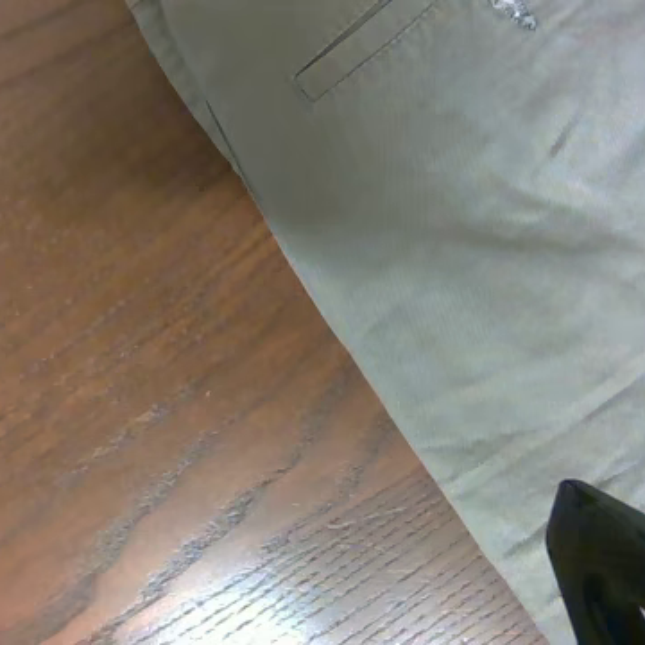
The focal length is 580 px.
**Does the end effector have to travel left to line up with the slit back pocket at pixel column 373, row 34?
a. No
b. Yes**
a. No

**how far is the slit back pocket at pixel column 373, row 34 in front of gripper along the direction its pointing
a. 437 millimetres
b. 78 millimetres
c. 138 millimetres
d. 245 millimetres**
c. 138 millimetres

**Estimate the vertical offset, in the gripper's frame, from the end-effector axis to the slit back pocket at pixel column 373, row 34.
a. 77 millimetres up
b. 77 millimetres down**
a. 77 millimetres up

